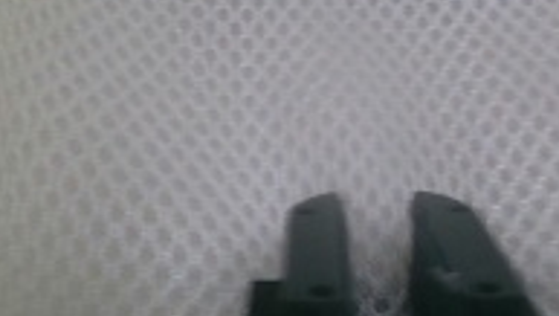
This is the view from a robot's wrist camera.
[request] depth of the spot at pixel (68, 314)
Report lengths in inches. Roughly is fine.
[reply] 4 inches.
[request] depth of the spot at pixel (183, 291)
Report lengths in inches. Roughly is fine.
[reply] 4 inches.
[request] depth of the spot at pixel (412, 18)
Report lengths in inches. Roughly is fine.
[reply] 6 inches.
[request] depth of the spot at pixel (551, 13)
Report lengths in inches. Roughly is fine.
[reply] 6 inches.
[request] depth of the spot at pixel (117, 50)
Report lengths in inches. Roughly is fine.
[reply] 5 inches.
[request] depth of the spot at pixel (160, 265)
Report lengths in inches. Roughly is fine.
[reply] 4 inches.
